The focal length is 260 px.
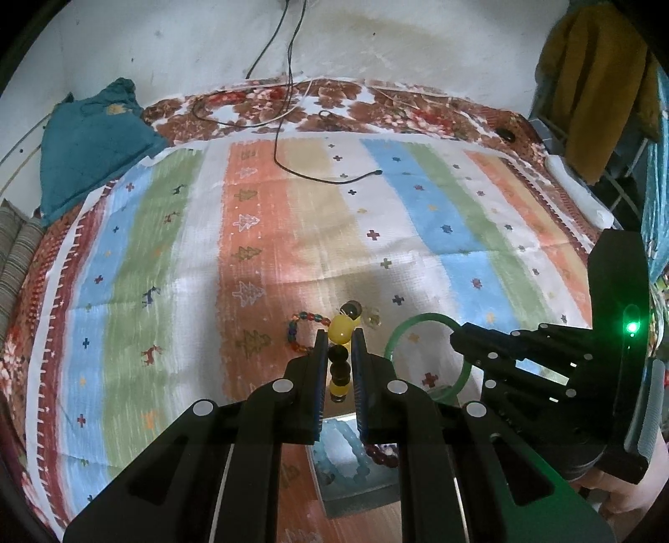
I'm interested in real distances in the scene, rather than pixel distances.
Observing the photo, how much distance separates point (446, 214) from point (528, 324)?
25.4 centimetres

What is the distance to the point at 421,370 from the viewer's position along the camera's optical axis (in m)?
0.281

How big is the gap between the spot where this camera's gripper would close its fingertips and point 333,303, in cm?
19.1

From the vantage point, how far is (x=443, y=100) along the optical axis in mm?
783

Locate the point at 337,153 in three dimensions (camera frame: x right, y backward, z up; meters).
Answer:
(-0.003, -0.527, 0.273)

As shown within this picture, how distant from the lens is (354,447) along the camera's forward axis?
22.0 centimetres

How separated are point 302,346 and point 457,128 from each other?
2.897ft

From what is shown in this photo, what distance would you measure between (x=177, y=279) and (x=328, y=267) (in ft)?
0.694

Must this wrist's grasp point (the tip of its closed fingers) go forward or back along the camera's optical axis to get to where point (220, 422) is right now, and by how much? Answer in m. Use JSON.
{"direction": "back", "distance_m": 0.068}

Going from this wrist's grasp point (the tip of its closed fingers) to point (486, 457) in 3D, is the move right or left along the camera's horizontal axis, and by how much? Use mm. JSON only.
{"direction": "right", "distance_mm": 37}

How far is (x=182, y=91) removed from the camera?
1.998 feet

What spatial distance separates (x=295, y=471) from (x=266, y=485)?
0.715 feet

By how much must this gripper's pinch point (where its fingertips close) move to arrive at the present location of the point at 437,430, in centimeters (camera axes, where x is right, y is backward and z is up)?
(2.7, 7.5, -0.6)

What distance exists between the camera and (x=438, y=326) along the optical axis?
12.45 inches

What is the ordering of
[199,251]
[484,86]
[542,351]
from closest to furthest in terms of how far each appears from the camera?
[542,351], [199,251], [484,86]

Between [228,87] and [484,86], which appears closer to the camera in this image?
[228,87]

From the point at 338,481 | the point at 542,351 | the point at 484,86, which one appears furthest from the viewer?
the point at 484,86

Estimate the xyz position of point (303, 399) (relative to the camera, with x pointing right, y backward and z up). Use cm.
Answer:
(-1.1, -7.4, -3.9)

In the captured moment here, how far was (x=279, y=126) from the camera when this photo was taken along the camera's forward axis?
1.899ft

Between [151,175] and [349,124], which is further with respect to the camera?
[349,124]

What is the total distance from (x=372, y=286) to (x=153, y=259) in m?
0.328

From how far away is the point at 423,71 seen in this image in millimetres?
729

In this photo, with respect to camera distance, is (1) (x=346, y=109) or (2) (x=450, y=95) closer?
(1) (x=346, y=109)

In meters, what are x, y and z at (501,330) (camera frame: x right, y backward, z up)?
(0.244, -0.323, -0.082)

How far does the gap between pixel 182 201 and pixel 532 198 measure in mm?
898

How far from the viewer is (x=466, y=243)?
0.409 meters

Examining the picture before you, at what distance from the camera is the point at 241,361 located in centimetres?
25.7
